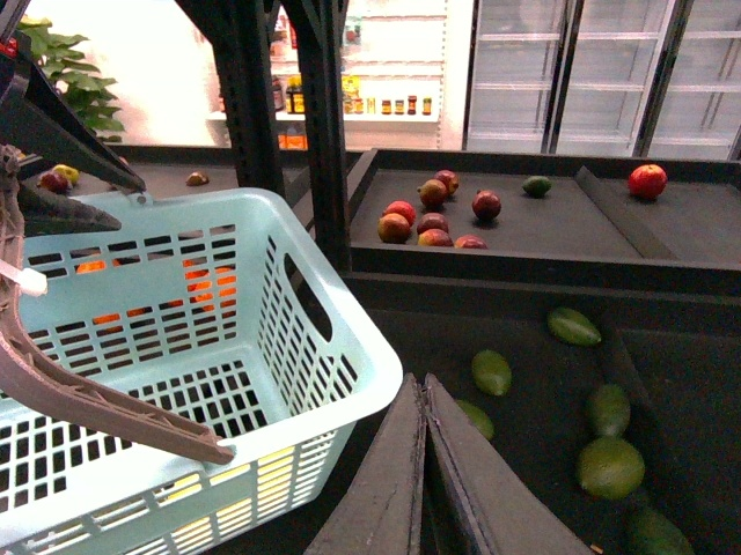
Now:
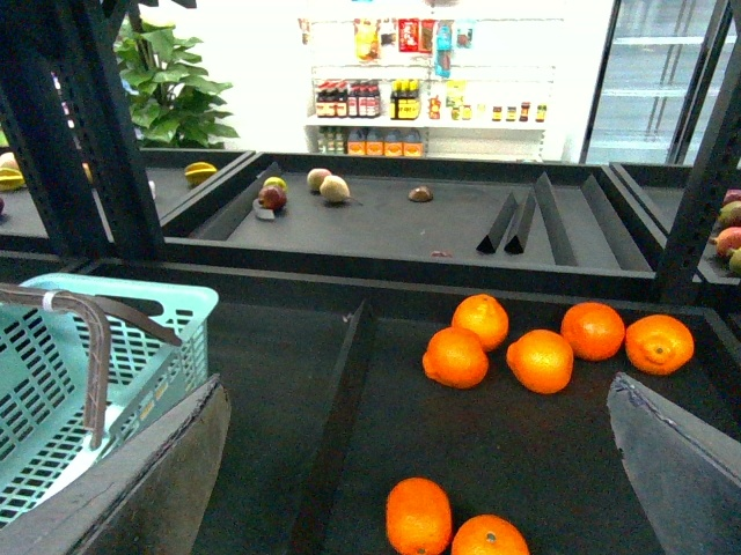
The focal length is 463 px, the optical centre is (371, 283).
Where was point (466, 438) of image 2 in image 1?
hidden
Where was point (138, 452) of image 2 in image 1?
on the gripper
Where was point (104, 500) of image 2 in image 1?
on the gripper
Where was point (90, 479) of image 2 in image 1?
on the gripper
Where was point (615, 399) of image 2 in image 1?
on the gripper
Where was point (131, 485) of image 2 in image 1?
on the gripper
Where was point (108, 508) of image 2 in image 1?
on the gripper
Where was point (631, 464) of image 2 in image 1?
on the gripper
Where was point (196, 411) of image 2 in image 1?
on the gripper
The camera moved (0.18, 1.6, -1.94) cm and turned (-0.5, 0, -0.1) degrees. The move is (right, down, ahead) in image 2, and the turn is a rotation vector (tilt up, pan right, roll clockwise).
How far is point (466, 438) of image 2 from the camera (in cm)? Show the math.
Same point in image 1: hidden, so can't triangulate
Estimated depth ~ 62.1 cm
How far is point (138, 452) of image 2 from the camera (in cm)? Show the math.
Same point in image 1: it moves with the camera, so can't triangulate
Estimated depth ~ 7.4 cm
